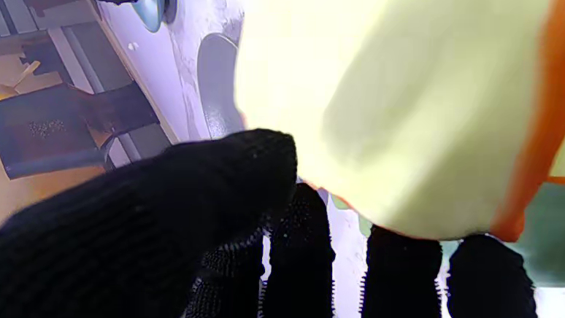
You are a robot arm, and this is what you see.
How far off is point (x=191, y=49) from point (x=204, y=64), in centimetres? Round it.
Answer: 11cm
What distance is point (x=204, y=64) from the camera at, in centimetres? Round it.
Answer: 37cm
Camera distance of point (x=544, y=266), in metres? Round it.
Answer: 0.12m
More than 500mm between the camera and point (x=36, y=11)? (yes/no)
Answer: yes
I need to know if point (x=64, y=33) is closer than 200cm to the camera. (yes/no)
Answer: yes
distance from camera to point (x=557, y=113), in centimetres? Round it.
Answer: 9cm
